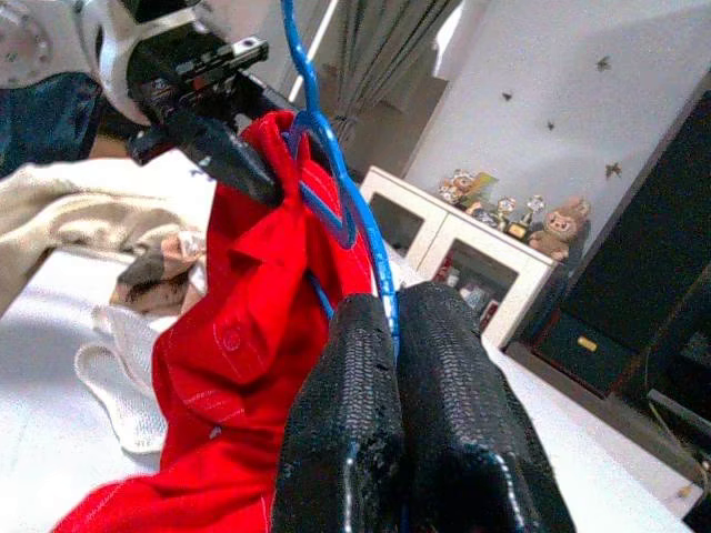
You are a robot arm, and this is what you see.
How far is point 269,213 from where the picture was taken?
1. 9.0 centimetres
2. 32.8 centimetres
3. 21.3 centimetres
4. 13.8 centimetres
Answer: 3. 21.3 centimetres
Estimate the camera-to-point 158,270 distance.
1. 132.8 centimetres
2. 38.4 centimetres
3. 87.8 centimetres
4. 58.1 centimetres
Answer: 2. 38.4 centimetres
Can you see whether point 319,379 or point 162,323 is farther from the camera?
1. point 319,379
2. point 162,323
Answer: 2. point 162,323
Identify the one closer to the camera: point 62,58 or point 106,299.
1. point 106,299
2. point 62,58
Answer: 2. point 62,58
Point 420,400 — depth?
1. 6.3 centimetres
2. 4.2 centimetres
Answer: 1. 6.3 centimetres
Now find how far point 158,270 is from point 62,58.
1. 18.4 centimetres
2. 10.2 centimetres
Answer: 1. 18.4 centimetres
